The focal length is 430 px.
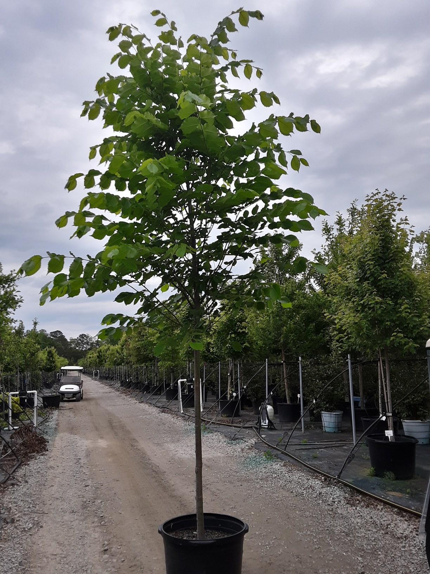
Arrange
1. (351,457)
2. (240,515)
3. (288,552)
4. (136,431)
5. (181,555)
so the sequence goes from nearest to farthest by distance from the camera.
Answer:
(181,555), (288,552), (240,515), (351,457), (136,431)

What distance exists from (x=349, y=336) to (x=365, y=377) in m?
6.21

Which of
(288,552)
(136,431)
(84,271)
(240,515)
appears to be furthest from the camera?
(136,431)

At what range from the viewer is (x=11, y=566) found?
4164 mm

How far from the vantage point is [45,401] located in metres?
20.0

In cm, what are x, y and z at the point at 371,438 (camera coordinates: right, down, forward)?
(257, 249, 707)

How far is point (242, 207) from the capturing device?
3215mm

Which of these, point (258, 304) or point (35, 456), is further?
point (35, 456)

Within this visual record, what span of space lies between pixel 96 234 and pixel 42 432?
465 inches

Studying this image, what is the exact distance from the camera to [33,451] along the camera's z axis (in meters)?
9.52

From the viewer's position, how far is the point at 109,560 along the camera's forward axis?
14.1 ft

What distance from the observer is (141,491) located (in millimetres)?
6730

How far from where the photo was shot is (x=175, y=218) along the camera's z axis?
331 cm

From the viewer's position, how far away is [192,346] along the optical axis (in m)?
2.62

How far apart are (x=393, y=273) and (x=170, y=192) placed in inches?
246

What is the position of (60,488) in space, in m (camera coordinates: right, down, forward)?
(-2.51, 3.25, 6.96)

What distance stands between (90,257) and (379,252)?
6427mm

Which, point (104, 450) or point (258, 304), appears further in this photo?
point (104, 450)

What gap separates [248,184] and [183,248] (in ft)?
2.73

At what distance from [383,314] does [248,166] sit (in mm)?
5507

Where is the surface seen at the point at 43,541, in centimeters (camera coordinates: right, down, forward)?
(-191, 283, 479)

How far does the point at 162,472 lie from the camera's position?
313 inches

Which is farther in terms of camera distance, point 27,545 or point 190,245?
point 27,545
